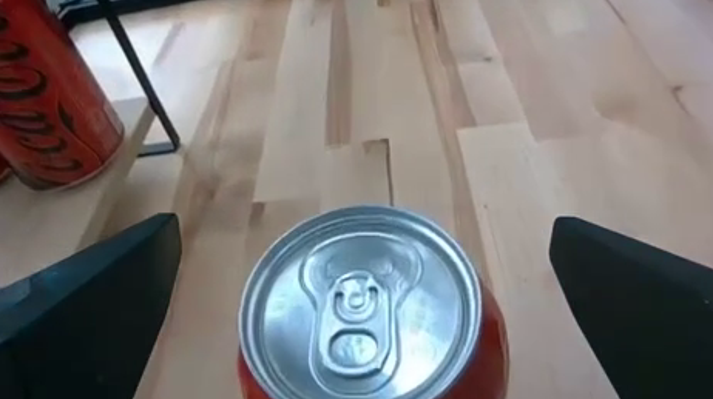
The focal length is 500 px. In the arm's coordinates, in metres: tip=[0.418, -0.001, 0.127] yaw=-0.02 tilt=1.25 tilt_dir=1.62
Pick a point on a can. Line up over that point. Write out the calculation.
Can: pixel (374, 330)
Spot straight below the gripper: (375, 266)
Error right in the image ≈ -0.001 m
Error up in the image ≈ -0.016 m
Image right, in the arm's axes = (cos(yaw), sin(yaw)) = (cos(-0.02), sin(-0.02)) = (1.000, -0.020)
Image up, in the arm's axes = (-sin(yaw), cos(yaw)) = (0.020, 1.000)
Move = error right · image right + error up · image up = -0.001 · (1.000, -0.020) + (-0.016) · (0.020, 1.000) = (-0.001, -0.016) m
New position = tip + move = (0.418, -0.001) + (-0.001, -0.016) = (0.417, -0.017) m
Length of the move = √((-0.001)² + (-0.016)²) = 0.016 m
Already lined up (within 0.02 m)? 0.016 < 0.02, so yes
